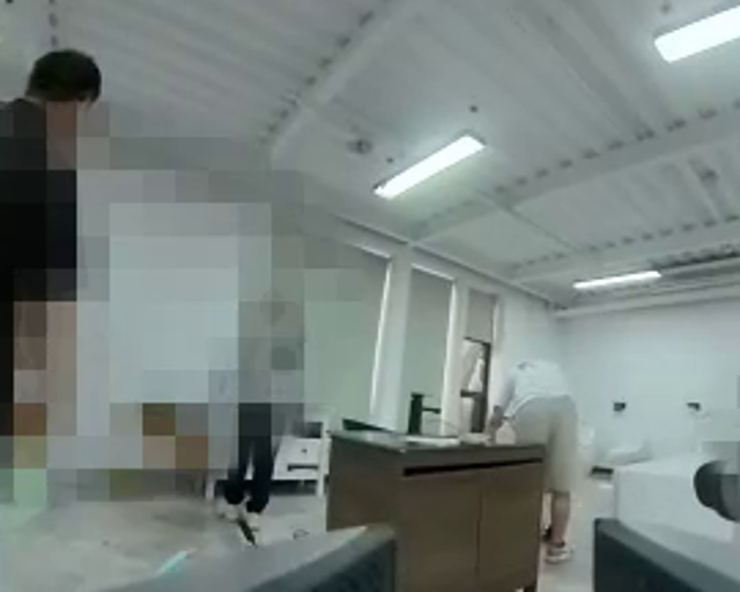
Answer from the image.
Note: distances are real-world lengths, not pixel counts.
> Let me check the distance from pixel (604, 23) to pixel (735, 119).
The distance is about 114.7cm.
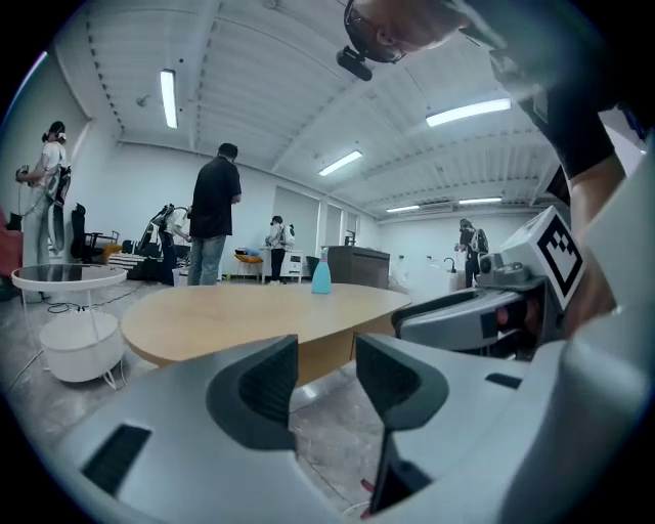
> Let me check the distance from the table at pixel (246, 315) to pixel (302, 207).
The distance is about 443.9cm.
